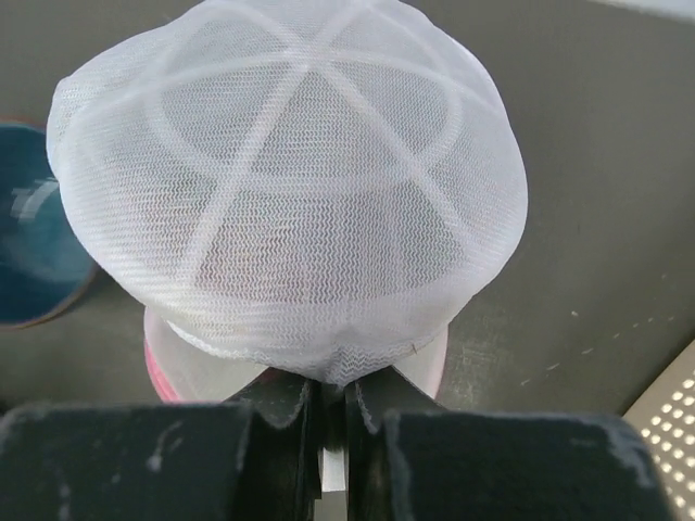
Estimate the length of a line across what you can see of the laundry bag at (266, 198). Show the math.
Actual size ~ 10.0 cm
Edge pixels: (113, 277), (493, 82)
Apparent size = sqrt((493 - 113)**2 + (277 - 82)**2) = 427 px
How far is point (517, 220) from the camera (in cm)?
9.9
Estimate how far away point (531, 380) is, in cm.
31.7
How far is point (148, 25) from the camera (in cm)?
34.4
